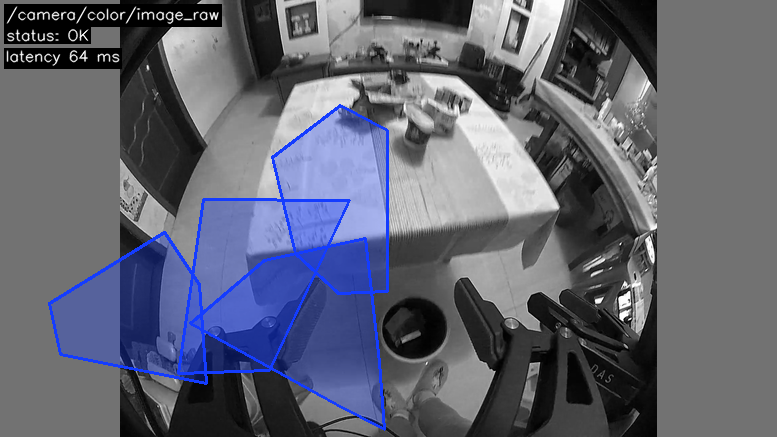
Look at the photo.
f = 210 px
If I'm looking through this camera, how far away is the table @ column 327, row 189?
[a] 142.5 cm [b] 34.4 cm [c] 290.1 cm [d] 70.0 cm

[b] 34.4 cm

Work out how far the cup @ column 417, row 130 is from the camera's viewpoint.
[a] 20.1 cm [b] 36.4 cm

[b] 36.4 cm

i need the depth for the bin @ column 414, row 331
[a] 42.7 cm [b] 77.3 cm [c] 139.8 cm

[b] 77.3 cm

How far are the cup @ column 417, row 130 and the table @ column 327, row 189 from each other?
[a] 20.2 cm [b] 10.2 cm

[a] 20.2 cm

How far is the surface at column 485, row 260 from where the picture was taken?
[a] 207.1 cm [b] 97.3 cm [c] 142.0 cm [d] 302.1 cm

[b] 97.3 cm

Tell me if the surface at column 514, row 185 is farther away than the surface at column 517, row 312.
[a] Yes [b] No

[b] No

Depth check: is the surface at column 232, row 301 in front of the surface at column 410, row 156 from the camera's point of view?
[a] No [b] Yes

[a] No

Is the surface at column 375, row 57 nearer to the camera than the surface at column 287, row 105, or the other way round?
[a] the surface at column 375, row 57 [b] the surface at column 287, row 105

[b] the surface at column 287, row 105

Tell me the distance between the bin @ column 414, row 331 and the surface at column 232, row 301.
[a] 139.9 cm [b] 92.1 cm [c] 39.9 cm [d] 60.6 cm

[b] 92.1 cm

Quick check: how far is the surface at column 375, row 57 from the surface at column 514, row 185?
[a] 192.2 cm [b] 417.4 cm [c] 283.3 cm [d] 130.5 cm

[a] 192.2 cm

